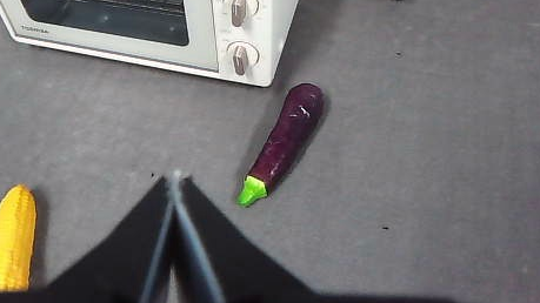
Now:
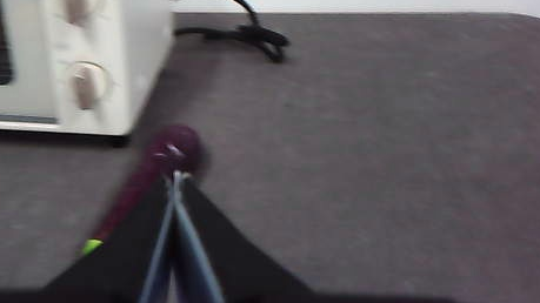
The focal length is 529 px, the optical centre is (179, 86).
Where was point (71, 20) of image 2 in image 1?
[237, 21]
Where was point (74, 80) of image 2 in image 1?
[234, 57]
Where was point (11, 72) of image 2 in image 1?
[188, 40]
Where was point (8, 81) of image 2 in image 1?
[186, 45]
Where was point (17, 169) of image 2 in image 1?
[189, 100]
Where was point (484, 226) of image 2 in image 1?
[527, 186]
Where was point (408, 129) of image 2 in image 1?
[497, 88]
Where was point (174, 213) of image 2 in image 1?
on the gripper
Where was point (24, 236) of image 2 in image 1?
[201, 157]
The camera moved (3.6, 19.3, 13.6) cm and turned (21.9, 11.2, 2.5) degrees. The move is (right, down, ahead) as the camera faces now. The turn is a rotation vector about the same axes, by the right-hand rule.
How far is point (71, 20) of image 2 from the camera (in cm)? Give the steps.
Match in image 1: (237, 21)
Lens distortion: small
Corrected for the turn = (237, 21) rotated by (-21.9, -11.2, -2.5) degrees = (134, 227)
Shift in y = 227 - 20 = 207 px
Pixels from centre = 227 - 86 = 141 px
Depth = (focal length * move down - pixels from centre * move ahead) / shift = (529 * 19.3 - 141 * 13.6) / 207 = (10209.7 - 1917.6) / 207 = 8292.1 / 207 = 40.1 cm
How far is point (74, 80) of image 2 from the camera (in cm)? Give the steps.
Match in image 1: (234, 57)
Lens distortion: small
Corrected for the turn = (234, 57) rotated by (-21.9, -11.2, -2.5) degrees = (132, 266)
Shift in y = 266 - 80 = 186 px
Pixels from centre = 266 - 86 = 180 px
Depth = (focal length * move down - pixels from centre * move ahead) / shift = (529 * 19.3 - 180 * 13.6) / 186 = (10209.7 - 2448) / 186 = 7761.7 / 186 = 41.7 cm
